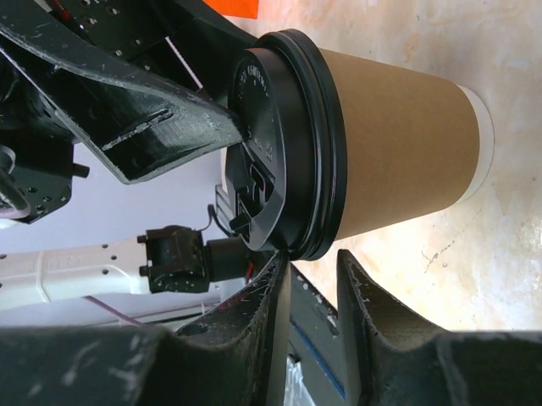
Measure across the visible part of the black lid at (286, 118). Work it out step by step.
True size ≈ 7.6 cm
Edges: (286, 30), (286, 249)
Size in pixels = 249 − 30 = 219 px
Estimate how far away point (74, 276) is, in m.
0.42
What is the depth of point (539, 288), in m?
0.15
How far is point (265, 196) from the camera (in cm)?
14.0
